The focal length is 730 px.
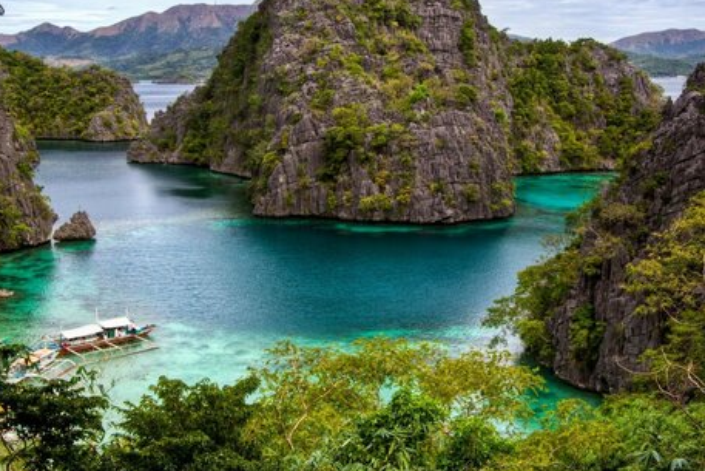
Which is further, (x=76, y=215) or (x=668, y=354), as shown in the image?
(x=76, y=215)

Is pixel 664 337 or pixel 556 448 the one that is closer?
pixel 556 448

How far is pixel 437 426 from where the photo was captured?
19.2 metres

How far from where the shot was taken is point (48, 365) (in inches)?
1511

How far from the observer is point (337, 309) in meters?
48.6

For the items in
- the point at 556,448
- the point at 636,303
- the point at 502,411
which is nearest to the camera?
the point at 556,448

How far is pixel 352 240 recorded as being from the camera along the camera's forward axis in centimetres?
7067

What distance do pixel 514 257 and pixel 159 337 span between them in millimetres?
33595

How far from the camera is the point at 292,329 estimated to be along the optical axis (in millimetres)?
44116

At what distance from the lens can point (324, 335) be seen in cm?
4324

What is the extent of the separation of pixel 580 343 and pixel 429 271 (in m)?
23.7

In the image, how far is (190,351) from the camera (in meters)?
40.4

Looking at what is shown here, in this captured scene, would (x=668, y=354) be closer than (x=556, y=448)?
No

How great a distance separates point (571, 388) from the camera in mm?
36334

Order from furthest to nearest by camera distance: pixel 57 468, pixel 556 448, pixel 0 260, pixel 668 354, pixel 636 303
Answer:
pixel 0 260, pixel 636 303, pixel 668 354, pixel 556 448, pixel 57 468

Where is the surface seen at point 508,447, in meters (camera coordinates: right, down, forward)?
(4.14, 5.63, 19.56)

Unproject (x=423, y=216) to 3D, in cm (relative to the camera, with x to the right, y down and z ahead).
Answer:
(763, -200, 7844)

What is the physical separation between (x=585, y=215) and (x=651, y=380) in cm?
1869

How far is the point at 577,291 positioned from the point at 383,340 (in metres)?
16.2

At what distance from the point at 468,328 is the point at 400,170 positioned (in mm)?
37178

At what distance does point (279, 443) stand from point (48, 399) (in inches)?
317

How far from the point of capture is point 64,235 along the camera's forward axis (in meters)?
65.7

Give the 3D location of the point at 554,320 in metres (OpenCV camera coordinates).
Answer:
(10.80, 4.53, 39.26)
